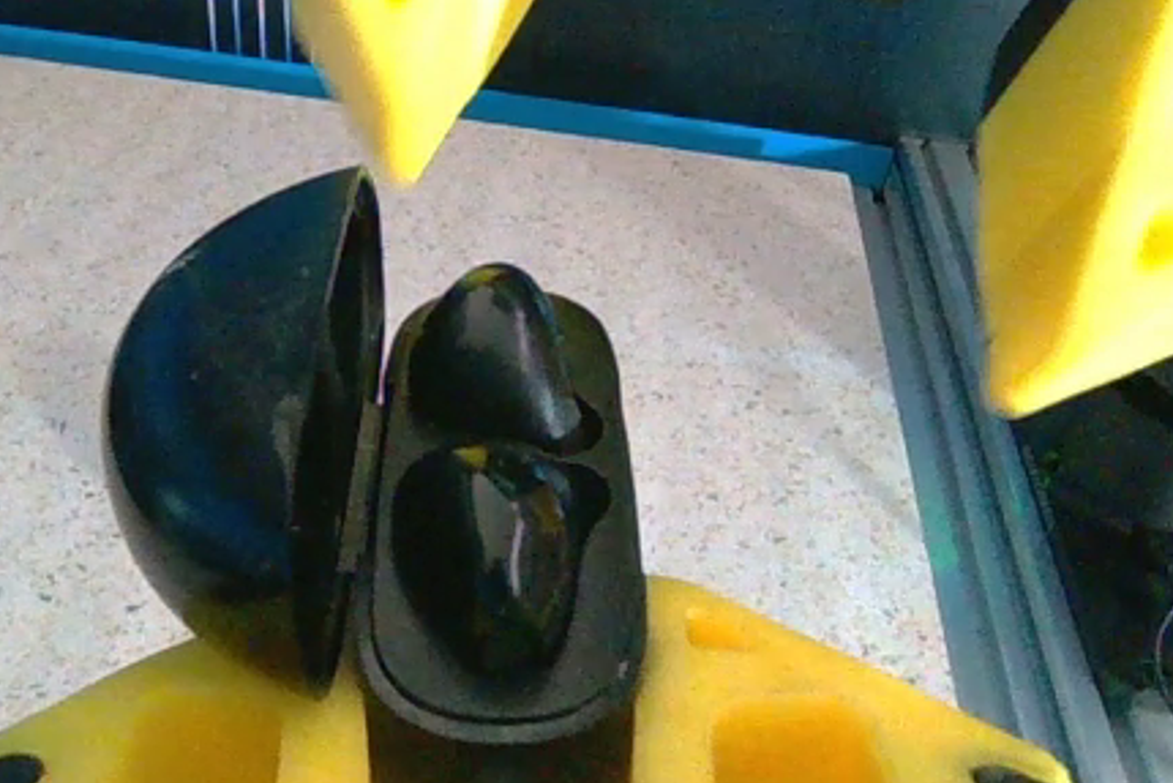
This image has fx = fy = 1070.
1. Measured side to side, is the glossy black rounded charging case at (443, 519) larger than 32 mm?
yes
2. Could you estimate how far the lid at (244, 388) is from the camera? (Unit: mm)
The lid at (244, 388) sits about 67 mm away.
